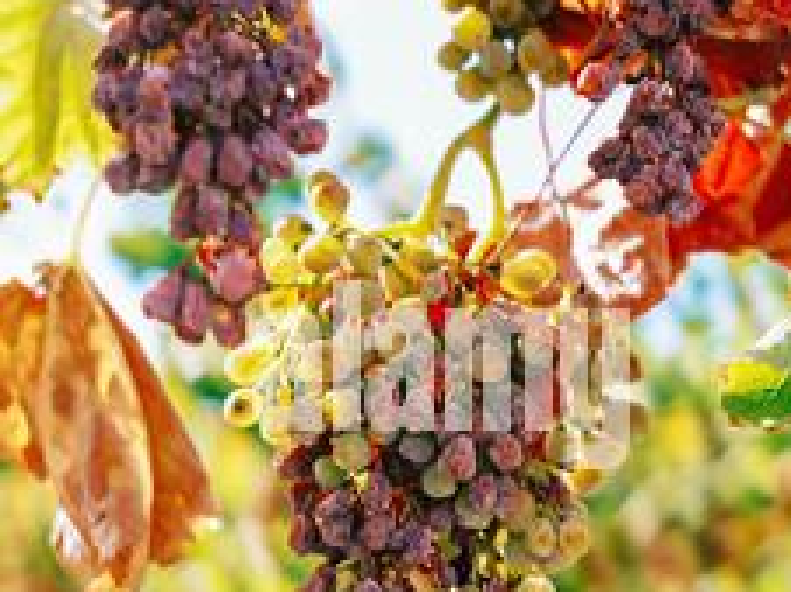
**Question:** Checking: how far is the surface at (243, 113) from my camera right now? I need it in centimeters.
**Answer:** The photo places the surface at (243, 113) at a depth of 91.4 cm.

**Question:** From this vantage point, how far off is the grape bunch @ (411, 509)? I need it in centimeters.
**Answer:** From the lens, the grape bunch @ (411, 509) is about 105.0 cm away.

**Question:** Can you tell how far the surface at (778, 208) is from the camera? I need it in centimeters.
**Answer:** In camera coordinates, the surface at (778, 208) has a depth of 123.0 cm.

**Question:** Depth estimate for the surface at (365, 450), please. I need it in centimeters.
**Answer:** Seen from the camera, the surface at (365, 450) lies at a depth of 103.5 cm.

